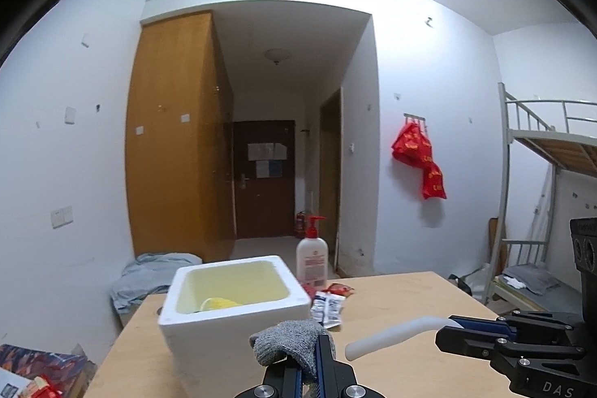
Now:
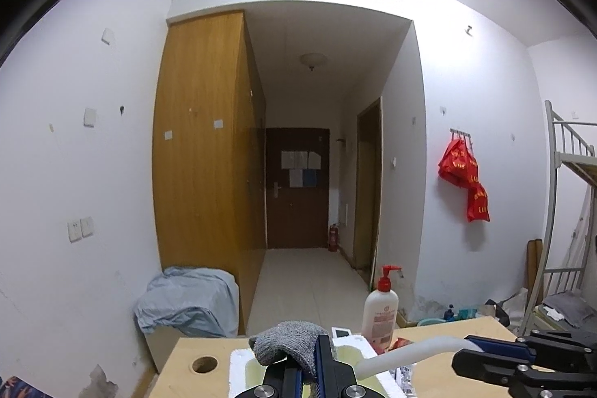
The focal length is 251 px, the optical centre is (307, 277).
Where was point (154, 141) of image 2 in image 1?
[127, 136]
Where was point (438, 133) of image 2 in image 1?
[392, 118]
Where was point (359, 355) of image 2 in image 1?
[272, 266]
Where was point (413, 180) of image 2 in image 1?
[368, 162]
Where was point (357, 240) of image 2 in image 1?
[322, 225]
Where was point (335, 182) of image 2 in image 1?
[301, 171]
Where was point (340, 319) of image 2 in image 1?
hidden
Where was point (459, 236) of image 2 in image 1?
[415, 214]
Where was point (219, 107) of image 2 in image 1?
[186, 102]
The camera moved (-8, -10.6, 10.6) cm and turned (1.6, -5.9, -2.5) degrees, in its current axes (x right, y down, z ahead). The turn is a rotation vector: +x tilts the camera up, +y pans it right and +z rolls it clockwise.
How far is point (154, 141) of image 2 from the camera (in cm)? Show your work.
Match in image 1: (127, 136)
Lens distortion: too large to triangulate
Depth by eye ≈ 128.4 cm
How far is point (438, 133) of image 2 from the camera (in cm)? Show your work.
Match in image 1: (392, 118)
Lens distortion: too large to triangulate
Depth by eye ≈ 133.5 cm
